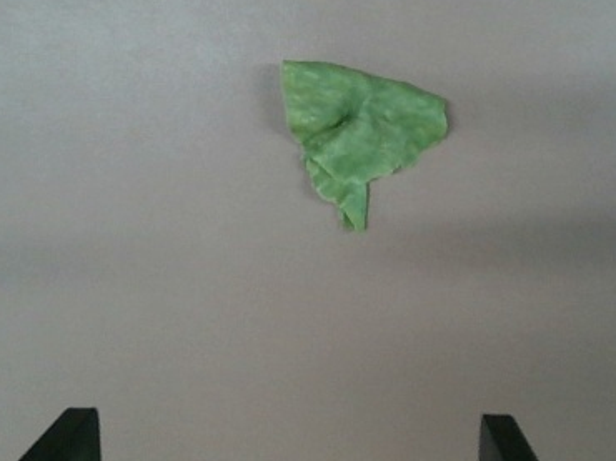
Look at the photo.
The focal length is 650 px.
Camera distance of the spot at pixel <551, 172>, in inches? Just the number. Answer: 17.2
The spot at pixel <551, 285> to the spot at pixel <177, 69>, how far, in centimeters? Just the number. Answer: 30.4
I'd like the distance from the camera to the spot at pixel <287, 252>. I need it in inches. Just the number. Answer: 18.4
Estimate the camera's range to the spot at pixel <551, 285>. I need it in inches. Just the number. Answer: 18.0
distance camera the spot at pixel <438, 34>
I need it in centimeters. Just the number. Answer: 42.3
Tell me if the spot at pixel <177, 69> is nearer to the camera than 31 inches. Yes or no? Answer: Yes.
